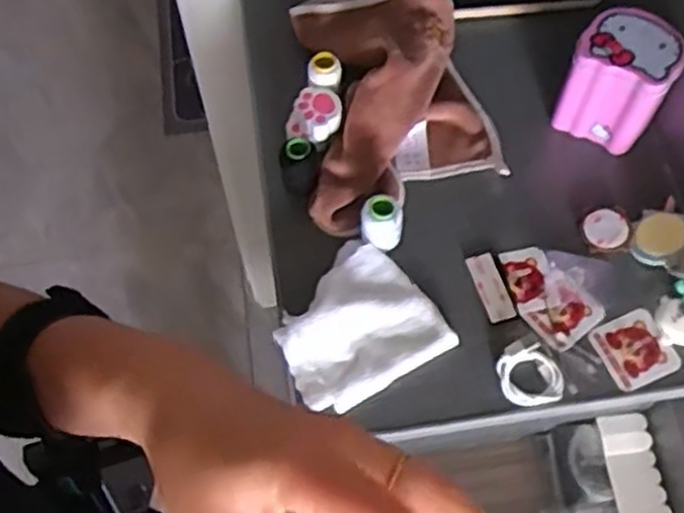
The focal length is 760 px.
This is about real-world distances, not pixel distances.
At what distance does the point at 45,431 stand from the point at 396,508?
0.177 m

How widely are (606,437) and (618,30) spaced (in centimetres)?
33.4

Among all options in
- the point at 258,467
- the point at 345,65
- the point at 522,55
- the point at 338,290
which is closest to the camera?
the point at 258,467

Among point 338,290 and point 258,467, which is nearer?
point 258,467

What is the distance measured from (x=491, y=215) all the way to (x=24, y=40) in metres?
1.065

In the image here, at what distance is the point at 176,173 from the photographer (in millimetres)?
1379

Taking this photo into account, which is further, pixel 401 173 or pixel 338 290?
pixel 401 173

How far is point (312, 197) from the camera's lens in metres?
0.618

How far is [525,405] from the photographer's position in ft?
1.842

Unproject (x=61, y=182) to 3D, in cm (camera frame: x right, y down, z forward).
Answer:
(-49.2, -12.9, 135.8)

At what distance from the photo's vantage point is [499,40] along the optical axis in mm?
710

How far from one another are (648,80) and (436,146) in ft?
0.570

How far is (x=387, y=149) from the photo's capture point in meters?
0.631

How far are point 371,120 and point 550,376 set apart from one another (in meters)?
0.248

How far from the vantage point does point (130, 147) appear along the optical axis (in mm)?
1396

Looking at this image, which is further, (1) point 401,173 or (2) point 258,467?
(1) point 401,173

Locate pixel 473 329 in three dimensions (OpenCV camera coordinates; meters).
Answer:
(0.102, 0.057, 0.587)

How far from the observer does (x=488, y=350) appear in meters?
0.577

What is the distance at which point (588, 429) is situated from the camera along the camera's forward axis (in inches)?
25.21

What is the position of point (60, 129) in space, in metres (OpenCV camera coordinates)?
(-0.496, -0.224, 1.368)

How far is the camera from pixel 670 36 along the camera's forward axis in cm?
59.6

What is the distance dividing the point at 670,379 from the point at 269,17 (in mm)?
480

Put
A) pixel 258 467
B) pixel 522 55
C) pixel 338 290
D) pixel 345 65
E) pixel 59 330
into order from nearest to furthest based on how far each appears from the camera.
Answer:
1. pixel 258 467
2. pixel 59 330
3. pixel 338 290
4. pixel 345 65
5. pixel 522 55
